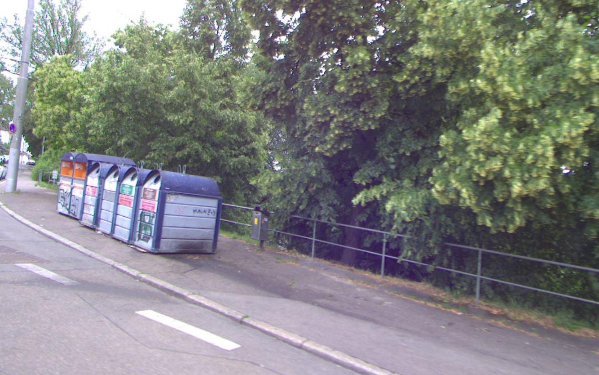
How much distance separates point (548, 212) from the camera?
7.01 meters

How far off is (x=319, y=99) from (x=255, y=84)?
2.77 meters

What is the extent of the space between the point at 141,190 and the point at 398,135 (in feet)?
18.5

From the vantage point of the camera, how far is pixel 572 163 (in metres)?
5.66

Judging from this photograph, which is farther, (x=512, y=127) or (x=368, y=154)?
(x=368, y=154)

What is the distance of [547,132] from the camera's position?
228 inches

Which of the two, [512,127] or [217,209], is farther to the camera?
[217,209]

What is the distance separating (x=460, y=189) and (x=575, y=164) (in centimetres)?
151

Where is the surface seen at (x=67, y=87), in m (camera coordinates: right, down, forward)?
(-10.56, -4.37, 20.69)

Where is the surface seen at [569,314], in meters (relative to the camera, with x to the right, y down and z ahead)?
(4.52, 2.06, 7.23)

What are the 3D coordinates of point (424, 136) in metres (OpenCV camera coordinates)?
(2.61, -1.02, 9.20)

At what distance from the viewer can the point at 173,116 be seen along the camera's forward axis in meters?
15.9

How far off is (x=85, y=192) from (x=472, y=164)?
1009 centimetres

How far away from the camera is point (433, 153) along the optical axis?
8.71 meters

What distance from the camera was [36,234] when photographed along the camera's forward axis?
10.9 m

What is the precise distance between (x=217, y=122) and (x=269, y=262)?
697cm

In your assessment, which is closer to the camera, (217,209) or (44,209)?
(217,209)

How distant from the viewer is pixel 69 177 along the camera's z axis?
13.8m

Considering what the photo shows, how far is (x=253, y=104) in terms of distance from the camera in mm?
11619

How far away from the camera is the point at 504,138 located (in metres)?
6.14

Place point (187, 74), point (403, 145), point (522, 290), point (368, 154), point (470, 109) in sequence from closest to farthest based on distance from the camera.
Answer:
point (470, 109) → point (522, 290) → point (403, 145) → point (368, 154) → point (187, 74)

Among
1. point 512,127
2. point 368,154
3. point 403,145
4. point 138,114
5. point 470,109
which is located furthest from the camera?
point 138,114

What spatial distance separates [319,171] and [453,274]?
3.49 meters
